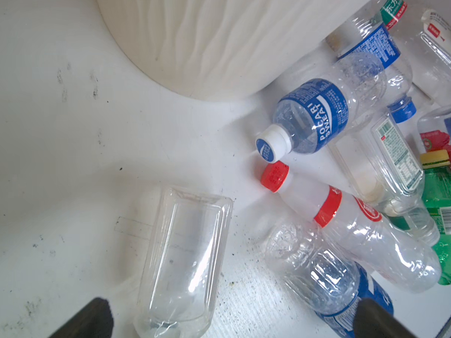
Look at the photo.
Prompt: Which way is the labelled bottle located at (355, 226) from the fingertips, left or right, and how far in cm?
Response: right by 11.8 cm

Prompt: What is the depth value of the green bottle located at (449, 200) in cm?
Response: about 29.9 cm

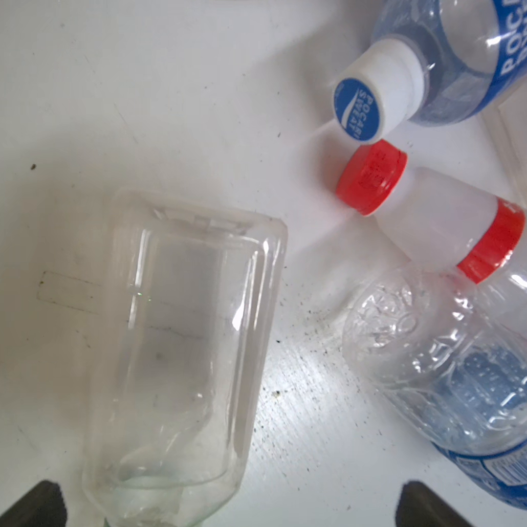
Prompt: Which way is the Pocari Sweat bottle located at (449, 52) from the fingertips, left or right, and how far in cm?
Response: right by 8.2 cm

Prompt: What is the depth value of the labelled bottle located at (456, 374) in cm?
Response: about 13.6 cm

